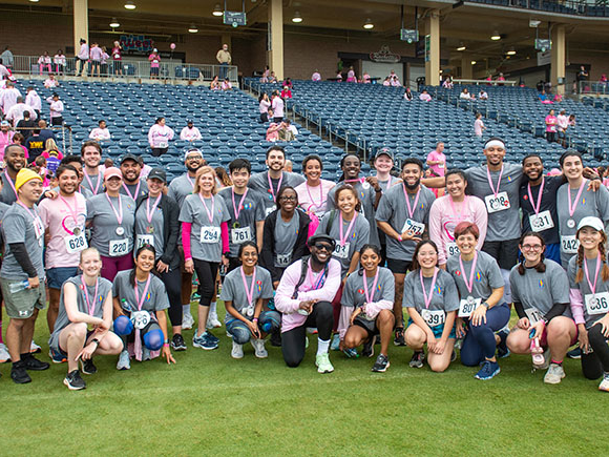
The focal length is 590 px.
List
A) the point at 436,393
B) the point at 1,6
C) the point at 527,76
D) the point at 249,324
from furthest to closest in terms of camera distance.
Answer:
1. the point at 527,76
2. the point at 1,6
3. the point at 249,324
4. the point at 436,393

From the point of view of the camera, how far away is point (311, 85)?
81.9 feet

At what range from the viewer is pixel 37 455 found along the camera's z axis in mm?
3314

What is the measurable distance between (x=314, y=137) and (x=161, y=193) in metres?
11.8

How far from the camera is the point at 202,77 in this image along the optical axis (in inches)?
868

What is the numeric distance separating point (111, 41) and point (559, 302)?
2706cm

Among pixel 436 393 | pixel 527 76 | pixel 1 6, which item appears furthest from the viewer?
pixel 527 76

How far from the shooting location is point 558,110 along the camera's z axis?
83.2 ft

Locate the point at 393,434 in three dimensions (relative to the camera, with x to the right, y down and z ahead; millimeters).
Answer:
(539, 1254, 3594)

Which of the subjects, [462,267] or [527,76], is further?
[527,76]

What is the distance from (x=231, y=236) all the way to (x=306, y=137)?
1142 centimetres

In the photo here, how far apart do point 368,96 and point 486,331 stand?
806 inches

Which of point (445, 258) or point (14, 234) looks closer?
point (14, 234)

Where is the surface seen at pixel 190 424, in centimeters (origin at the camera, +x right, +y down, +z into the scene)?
(-73, 126, 373)

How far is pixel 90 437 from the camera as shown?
3.54 meters

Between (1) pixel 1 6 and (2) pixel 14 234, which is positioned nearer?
(2) pixel 14 234

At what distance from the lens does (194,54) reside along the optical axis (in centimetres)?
2931

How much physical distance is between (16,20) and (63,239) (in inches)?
949

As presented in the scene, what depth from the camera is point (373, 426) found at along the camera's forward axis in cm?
372

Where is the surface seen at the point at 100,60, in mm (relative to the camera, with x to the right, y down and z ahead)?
(-7181, -5906, 20347)

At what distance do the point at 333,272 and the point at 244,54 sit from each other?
2746 cm

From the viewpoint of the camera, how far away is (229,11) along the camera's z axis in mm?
25439

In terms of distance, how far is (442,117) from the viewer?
71.5 ft
